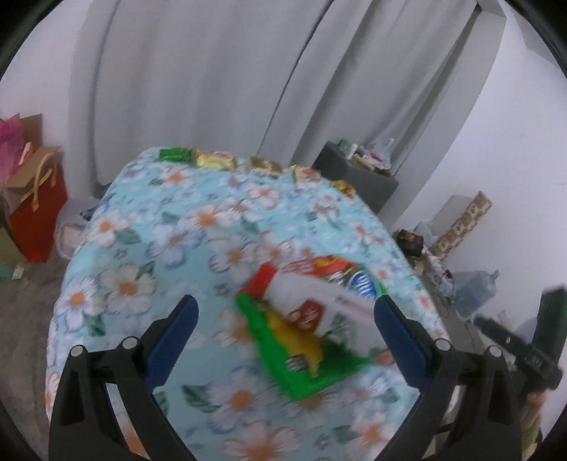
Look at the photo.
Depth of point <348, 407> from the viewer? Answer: Looks like 6.4 inches.
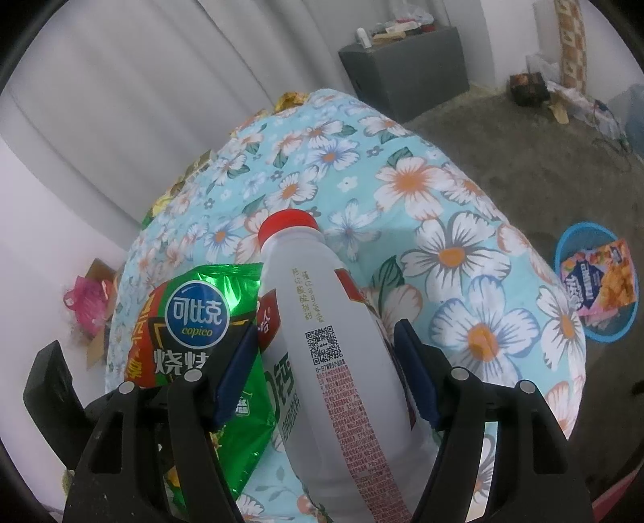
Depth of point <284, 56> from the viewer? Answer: Looks like 28.6 inches.
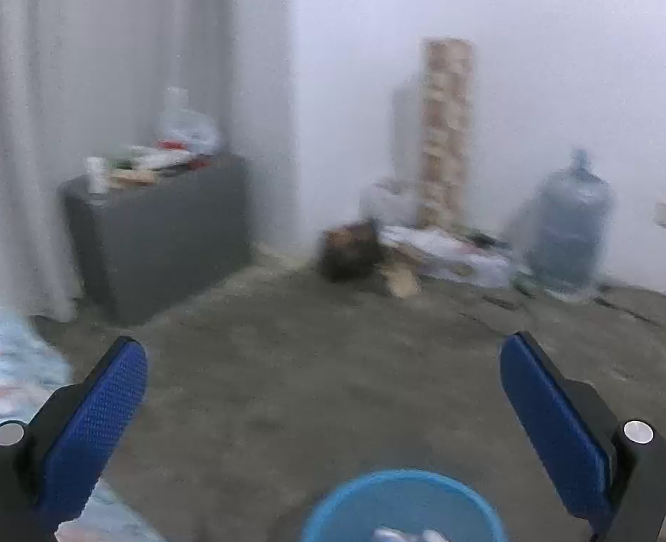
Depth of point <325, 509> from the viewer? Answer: Looks like 20.2 inches.
